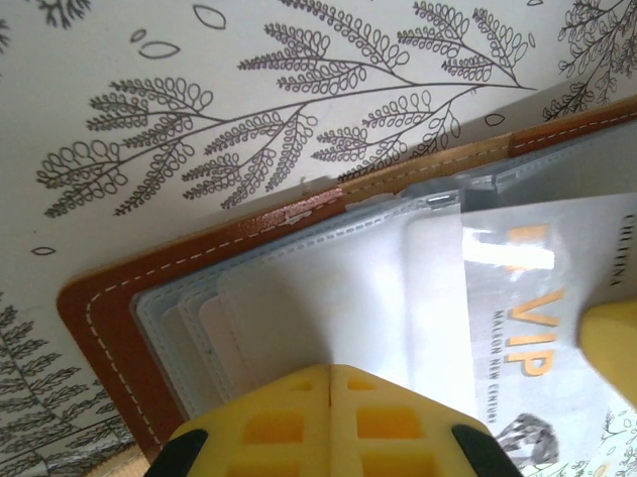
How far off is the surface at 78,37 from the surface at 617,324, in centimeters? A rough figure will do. Approx. 12 cm.
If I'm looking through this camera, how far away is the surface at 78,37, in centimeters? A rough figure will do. Approx. 6 cm.
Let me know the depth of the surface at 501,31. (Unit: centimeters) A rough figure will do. Approx. 9 cm.
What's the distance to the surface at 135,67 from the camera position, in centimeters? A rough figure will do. Approx. 6 cm.
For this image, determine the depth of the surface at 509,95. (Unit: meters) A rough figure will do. Approx. 0.10 m.
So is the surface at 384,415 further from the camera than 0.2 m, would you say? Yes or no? No.
